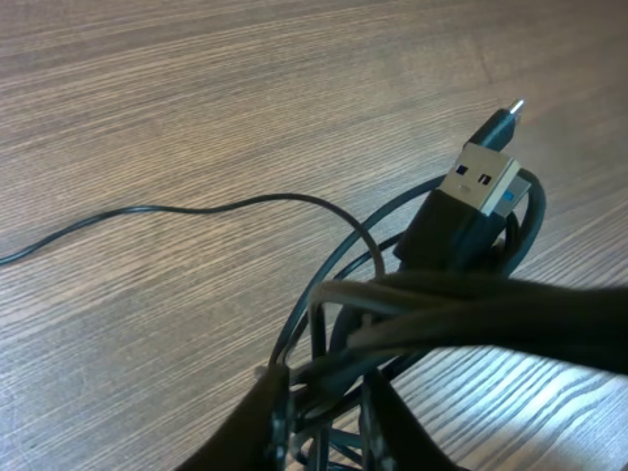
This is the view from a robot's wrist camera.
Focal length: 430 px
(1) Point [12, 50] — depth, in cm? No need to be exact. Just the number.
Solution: 28
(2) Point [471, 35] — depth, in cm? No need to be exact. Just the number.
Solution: 41
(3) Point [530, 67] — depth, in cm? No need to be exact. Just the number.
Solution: 43
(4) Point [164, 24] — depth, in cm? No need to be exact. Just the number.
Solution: 31
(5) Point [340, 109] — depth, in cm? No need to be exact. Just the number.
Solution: 34
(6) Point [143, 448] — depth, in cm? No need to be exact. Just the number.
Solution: 26
